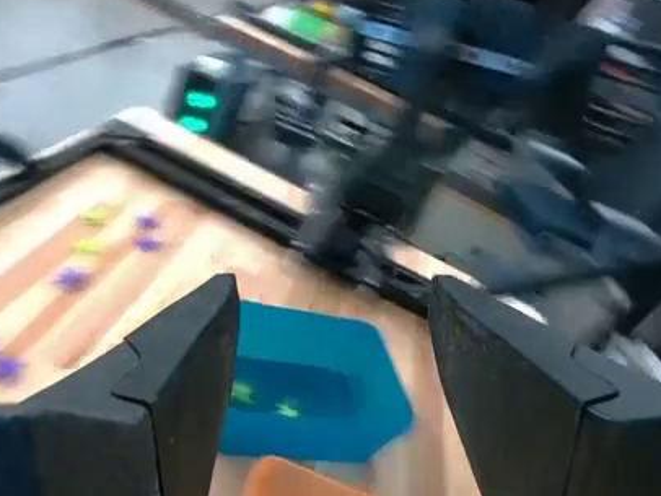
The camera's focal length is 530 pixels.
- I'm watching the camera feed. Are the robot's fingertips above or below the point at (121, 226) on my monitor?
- below
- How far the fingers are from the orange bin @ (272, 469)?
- 32 centimeters
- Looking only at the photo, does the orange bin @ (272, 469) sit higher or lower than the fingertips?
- lower
